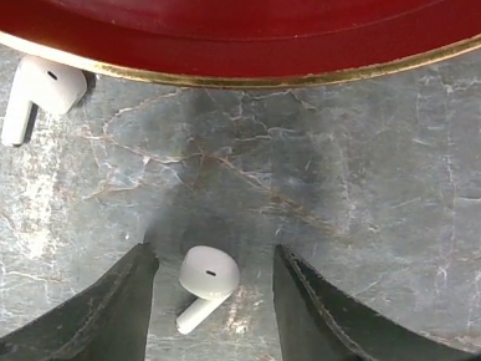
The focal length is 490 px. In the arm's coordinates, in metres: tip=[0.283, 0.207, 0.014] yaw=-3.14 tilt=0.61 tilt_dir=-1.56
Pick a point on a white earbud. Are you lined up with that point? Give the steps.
White earbud: at (209, 271)
Spot straight below the gripper: (212, 256)
Offset right in the image ≈ -0.001 m
Offset up in the image ≈ -0.005 m
Image right, in the arm's axes = (cos(yaw), sin(yaw)) = (cos(-3.14), sin(-3.14)) = (-1.000, -0.002)
Image up, in the arm's axes = (-sin(yaw), cos(yaw)) = (0.002, -1.000)
Move = offset right × image right + offset up × image up = -0.001 × (-1.000, -0.002) + (-0.005) × (0.002, -1.000) = (0.001, 0.005) m
New position = tip + move = (0.283, 0.207) + (0.001, 0.005) = (0.284, 0.212) m
Length of the move = √(0.001² + 0.005²) = 0.005 m
Lined up (within 0.02 m)? 0.005 < 0.02, so yes
